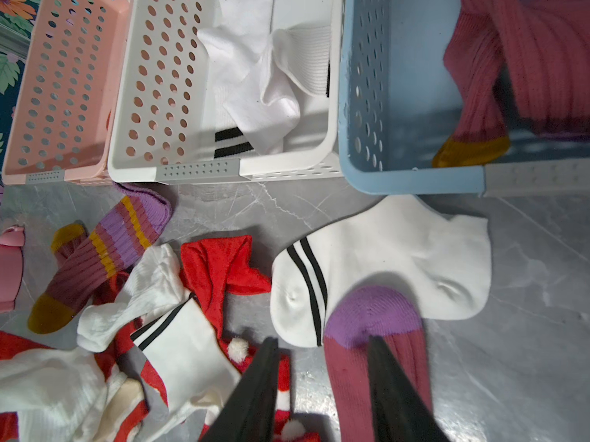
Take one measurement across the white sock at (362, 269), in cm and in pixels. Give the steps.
Physical size ≈ 16.6 cm
Endpoints: (272, 286), (490, 245)
Size in the image = √((490 - 272)² + (286 - 245)²) = 222 px
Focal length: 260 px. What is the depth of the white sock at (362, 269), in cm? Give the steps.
Distance = focal length · physical size / size in the image = 260 · 16.6 / 222 = 19.4 cm
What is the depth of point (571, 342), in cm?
15.4
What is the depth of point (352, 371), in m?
0.185
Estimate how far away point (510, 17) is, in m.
0.133
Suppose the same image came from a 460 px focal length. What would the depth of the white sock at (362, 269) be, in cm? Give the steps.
Distance = focal length · physical size / size in the image = 460 · 16.6 / 222 = 34.4 cm
